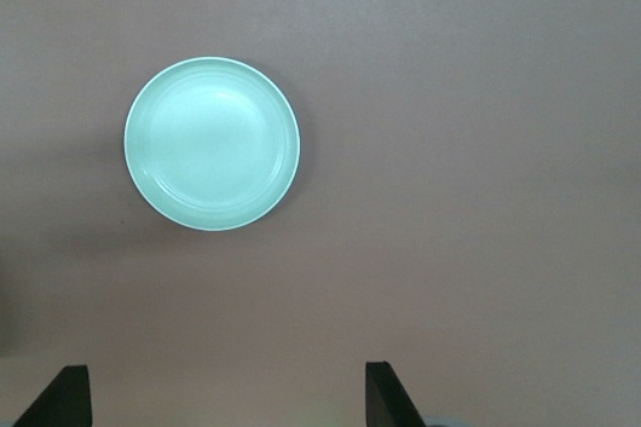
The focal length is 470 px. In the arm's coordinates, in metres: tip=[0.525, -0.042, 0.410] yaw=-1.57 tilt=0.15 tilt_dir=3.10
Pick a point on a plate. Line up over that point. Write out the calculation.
Plate: at (212, 131)
Going straight down, the gripper lands at: (256, 147)
Gap right in the image ≈ -0.050 m
Gap up in the image ≈ 0.020 m
Image right, in the arm's axes = (cos(yaw), sin(yaw)) = (cos(-1.57), sin(-1.57)) = (0.001, -1.000)
Image up, in the arm's axes = (-sin(yaw), cos(yaw)) = (1.000, 0.001)
Move = gap right × image right + gap up × image up = -0.050 × (0.001, -1.000) + 0.020 × (1.000, 0.001) = (0.020, 0.050) m
Target = tip + move = (0.525, -0.042) + (0.020, 0.050) = (0.545, 0.008) m
Distance to move = √(0.020² + 0.050²) = 0.054 m
Already lined up (within 0.02 m)? 0.054 ≥ 0.02, so no
